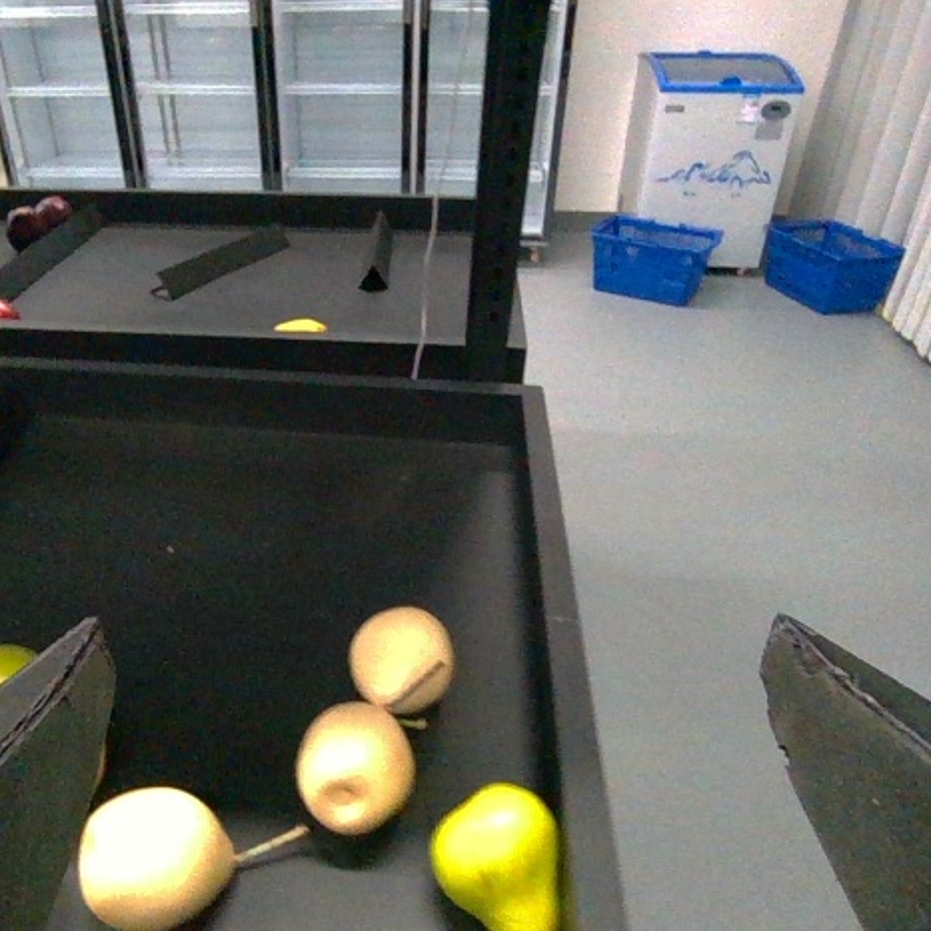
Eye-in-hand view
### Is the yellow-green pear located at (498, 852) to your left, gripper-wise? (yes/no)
no

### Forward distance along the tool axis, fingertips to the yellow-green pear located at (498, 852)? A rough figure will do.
8 in

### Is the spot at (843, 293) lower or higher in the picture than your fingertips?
higher

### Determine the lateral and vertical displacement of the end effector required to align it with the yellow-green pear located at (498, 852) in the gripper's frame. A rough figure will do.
right: 3 in / down: 13 in

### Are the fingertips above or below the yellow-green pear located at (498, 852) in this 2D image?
above

